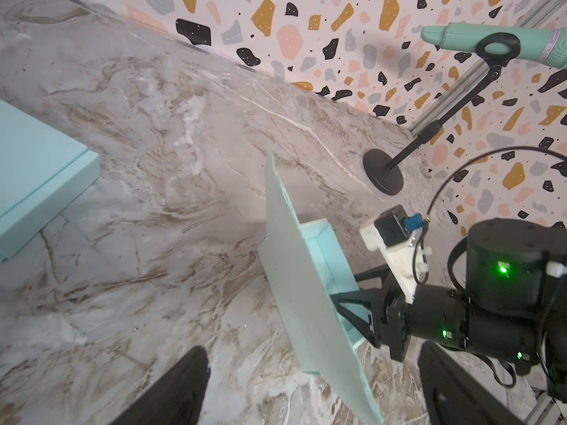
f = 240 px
The approach-axis offset between the TCP and the teal box located at (37, 169) is 14 centimeters.
The off-center distance of the teal box located at (37, 169) from the gripper centerline is 23 centimeters left.
